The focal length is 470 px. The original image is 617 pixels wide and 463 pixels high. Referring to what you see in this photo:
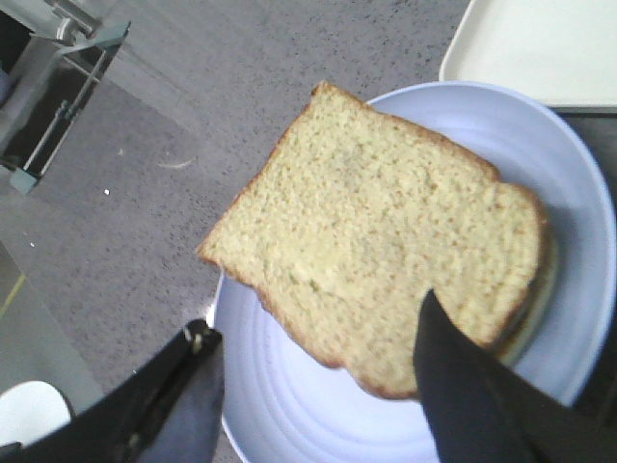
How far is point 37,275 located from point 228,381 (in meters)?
0.46

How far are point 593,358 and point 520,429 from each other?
0.12 meters

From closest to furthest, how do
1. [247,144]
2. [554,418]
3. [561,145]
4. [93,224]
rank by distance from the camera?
[554,418]
[561,145]
[247,144]
[93,224]

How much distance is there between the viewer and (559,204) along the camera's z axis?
21.5cm

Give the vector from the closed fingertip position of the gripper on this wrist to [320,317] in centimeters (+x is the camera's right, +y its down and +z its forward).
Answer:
(0.3, 1.0, 8.7)

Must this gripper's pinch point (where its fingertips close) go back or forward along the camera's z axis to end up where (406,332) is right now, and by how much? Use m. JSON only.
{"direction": "forward", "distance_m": 0.065}

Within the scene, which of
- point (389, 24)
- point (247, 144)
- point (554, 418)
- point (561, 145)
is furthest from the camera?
point (247, 144)

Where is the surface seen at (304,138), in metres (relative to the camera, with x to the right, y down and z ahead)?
(-0.001, -0.043, 0.249)

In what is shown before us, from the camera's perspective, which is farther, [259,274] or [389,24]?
[389,24]

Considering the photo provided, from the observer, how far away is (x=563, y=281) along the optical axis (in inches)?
7.95

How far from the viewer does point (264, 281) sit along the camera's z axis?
22.8 cm

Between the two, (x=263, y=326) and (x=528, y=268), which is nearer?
(x=528, y=268)

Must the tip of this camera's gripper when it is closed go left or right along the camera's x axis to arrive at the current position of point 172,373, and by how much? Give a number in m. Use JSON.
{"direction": "left", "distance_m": 0.027}

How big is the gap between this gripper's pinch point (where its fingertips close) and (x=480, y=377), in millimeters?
44

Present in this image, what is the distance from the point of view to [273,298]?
0.725 feet

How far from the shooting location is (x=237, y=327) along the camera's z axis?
11.89 inches

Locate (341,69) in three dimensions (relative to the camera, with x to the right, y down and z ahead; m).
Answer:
(0.029, -0.120, 0.381)

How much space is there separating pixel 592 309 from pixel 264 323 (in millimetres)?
186

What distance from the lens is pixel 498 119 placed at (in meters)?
0.23

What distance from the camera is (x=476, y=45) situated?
291 mm

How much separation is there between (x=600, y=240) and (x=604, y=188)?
0.064 ft

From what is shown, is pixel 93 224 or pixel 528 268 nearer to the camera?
pixel 528 268

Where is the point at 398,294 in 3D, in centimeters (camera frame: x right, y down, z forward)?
(3.7, 3.0, 19.0)

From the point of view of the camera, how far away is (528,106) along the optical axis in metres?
0.21

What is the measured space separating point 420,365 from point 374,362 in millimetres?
78

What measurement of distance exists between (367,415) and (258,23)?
428mm

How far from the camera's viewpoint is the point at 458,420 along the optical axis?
0.281 ft
